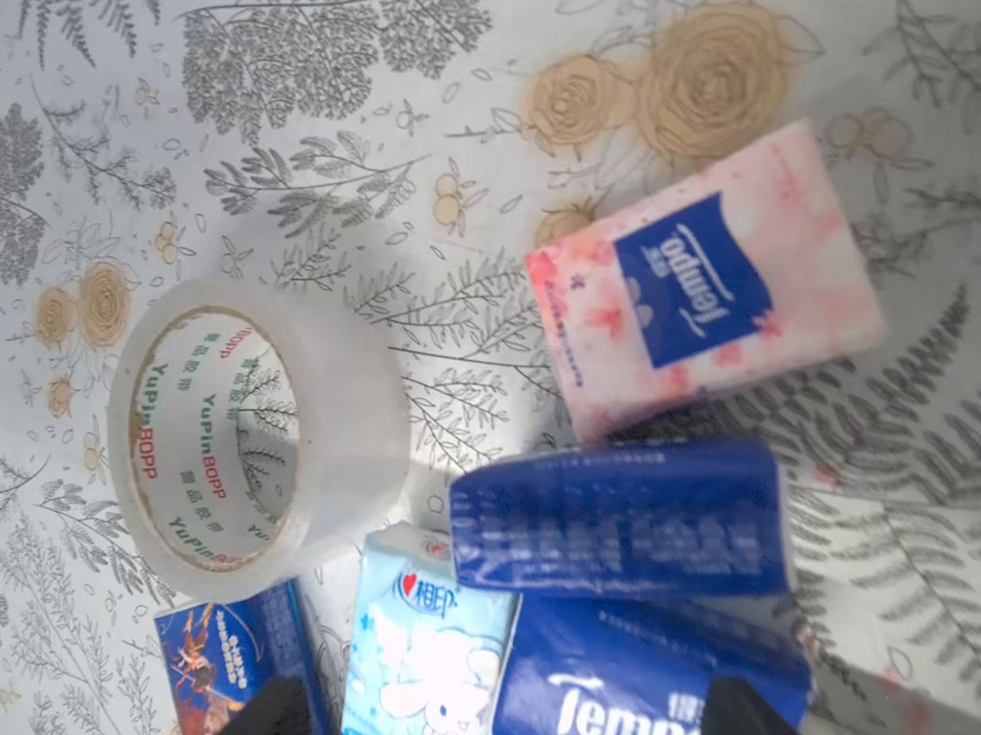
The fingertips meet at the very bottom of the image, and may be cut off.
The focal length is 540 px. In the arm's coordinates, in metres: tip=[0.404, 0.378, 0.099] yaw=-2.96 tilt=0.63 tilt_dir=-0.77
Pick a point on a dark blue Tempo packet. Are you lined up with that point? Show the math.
Dark blue Tempo packet: at (609, 721)
Going straight down, the gripper lands at: (585, 611)
Error right in the picture ≈ 0.007 m
Error up in the picture ≈ -0.025 m
Picture right, in the arm's axes = (cos(yaw), sin(yaw)) = (cos(-2.96), sin(-2.96)) = (-0.984, -0.181)
Picture up, in the arm's axes = (-sin(yaw), cos(yaw)) = (0.181, -0.984)
Move = error right × picture right + error up × picture up = 0.007 × (-0.984, -0.181) + (-0.025) × (0.181, -0.984) = (-0.011, 0.023) m
Target = tip + move = (0.404, 0.378) + (-0.011, 0.023) = (0.393, 0.401) m
Length of the move = √((-0.011)² + 0.023²) = 0.025 m
Lined up (within 0.02 m)? 0.025 ≥ 0.02, so no
